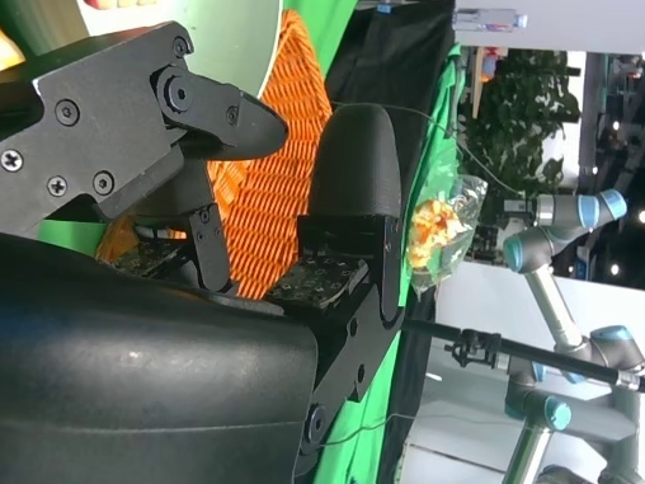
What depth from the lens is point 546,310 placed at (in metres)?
1.364

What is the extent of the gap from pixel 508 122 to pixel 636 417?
316.3 centimetres

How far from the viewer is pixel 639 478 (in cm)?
128.1

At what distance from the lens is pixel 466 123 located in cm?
411.7

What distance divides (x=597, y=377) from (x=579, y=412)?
74.6 cm

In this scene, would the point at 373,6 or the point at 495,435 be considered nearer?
the point at 373,6

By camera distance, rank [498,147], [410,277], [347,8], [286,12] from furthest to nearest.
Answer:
[498,147] > [410,277] > [347,8] > [286,12]

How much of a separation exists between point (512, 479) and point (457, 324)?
64.3cm

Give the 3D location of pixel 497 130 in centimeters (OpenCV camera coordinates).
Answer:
(146.5, -94.0, 407.8)

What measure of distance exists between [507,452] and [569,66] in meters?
3.640

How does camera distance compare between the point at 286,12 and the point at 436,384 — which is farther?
the point at 436,384

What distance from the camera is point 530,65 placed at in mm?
4061

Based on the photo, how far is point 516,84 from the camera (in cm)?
409.4

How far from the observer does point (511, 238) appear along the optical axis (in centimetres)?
127.1

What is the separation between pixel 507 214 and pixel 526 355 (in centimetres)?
44.1

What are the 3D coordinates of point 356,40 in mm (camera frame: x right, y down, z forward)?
(81, -488, 1165)

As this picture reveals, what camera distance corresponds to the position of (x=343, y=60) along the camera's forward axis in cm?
114.3

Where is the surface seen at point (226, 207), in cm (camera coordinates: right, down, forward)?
(-8.9, -3.2, 46.2)

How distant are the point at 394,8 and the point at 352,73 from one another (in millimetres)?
220

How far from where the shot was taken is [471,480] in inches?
59.13

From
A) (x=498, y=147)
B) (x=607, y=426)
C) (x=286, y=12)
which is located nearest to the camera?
(x=286, y=12)

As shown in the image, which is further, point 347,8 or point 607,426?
point 607,426

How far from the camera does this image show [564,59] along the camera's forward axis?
400.7cm
